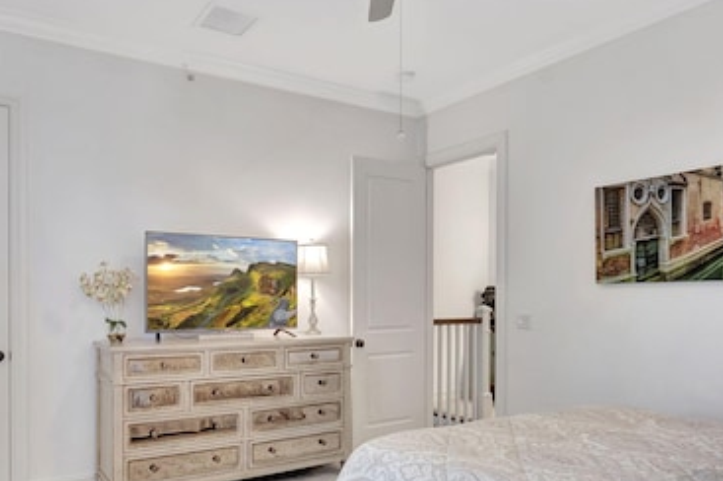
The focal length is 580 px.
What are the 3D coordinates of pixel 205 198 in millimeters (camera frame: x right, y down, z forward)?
(-1069, -277, 3947)

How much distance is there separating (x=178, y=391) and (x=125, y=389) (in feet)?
1.00

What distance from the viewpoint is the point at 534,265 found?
13.3ft

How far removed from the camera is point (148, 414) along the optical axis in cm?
309

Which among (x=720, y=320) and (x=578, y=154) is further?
(x=578, y=154)

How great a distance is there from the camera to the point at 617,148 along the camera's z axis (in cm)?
370

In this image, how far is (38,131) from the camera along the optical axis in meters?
3.39

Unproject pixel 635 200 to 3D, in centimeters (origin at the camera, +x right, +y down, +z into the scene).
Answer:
(154, -21, 356)

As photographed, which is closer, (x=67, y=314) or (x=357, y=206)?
(x=67, y=314)

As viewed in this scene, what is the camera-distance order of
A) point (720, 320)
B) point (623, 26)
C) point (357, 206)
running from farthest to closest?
1. point (357, 206)
2. point (623, 26)
3. point (720, 320)

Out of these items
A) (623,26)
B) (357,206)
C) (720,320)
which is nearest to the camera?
(720,320)

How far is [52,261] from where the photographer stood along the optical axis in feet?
11.0

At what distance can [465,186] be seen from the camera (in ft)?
22.7

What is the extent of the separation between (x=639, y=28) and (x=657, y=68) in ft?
0.87

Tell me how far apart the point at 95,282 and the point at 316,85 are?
2.17 metres

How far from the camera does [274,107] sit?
14.3 ft

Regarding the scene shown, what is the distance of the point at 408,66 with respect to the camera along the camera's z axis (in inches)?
169

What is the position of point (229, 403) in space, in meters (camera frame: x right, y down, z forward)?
(-0.80, 0.99, 3.39)

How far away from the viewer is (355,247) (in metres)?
4.36

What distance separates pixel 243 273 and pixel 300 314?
600mm

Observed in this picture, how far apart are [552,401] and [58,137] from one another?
11.5 ft

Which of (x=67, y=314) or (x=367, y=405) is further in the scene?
(x=367, y=405)

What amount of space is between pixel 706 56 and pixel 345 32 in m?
1.94
